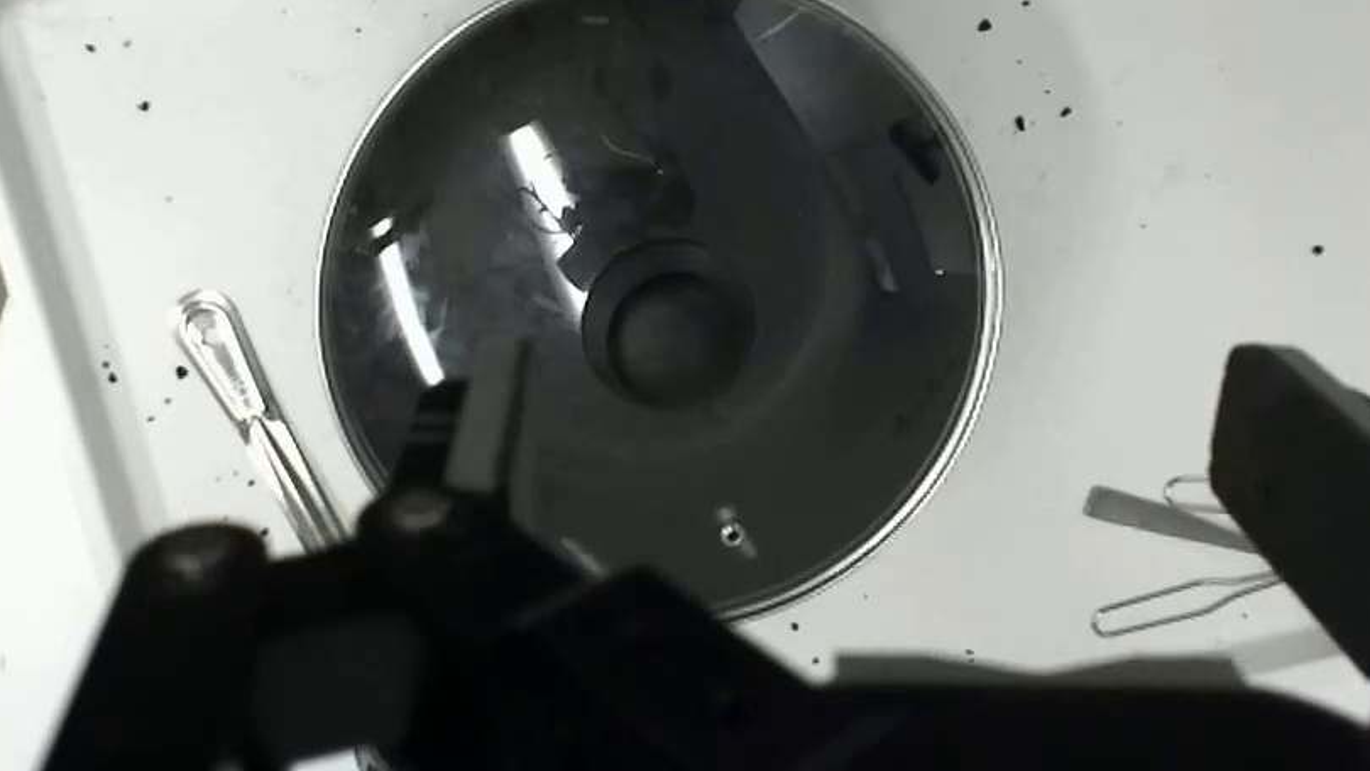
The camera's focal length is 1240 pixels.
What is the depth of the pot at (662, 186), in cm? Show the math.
True span ≈ 24.1 cm
Edge pixels: (493, 5), (938, 481)
Span in pixels = √((938 − 493)² + (481 − 5)²) = 652 px
Distance = focal length × true span / span in pixels = 1240 × 24.1 / 652 = 45.8 cm
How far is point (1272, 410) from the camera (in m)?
0.148
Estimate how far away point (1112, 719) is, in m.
0.093
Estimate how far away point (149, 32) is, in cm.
54.1
